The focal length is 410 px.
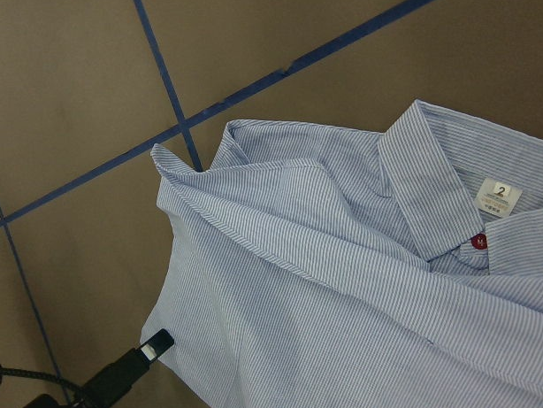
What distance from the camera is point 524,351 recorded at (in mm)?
294

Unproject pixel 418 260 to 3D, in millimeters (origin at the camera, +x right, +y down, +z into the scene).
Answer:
(119, 46, 331)

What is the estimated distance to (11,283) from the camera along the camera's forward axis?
64.1 centimetres

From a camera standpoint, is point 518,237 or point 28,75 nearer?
point 518,237

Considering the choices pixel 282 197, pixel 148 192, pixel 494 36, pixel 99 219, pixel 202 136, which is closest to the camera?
pixel 494 36

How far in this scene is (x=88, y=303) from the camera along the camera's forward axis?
558mm

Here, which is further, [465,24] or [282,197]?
[282,197]

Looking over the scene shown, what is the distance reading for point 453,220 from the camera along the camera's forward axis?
1.044 ft

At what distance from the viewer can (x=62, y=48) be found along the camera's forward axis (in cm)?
49.3

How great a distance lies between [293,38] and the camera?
0.351m

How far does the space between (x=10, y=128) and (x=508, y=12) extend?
60.7 cm

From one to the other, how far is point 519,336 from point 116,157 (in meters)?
0.434

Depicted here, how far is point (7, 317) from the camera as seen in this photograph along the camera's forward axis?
26.24 inches

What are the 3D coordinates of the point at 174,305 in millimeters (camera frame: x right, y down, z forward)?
(-110, 115, 462)

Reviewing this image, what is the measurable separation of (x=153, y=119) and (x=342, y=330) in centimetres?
29.1

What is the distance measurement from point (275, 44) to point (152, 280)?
0.304m

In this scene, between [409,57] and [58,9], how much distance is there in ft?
1.361

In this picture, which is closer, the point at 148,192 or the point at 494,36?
the point at 494,36

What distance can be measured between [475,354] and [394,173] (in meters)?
0.151

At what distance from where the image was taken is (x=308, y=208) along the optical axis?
0.364m

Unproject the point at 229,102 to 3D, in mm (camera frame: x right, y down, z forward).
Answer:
(-40, -98, 393)

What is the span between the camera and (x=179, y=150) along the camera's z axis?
0.432 m

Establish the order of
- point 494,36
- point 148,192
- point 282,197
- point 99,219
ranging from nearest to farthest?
point 494,36 < point 282,197 < point 148,192 < point 99,219
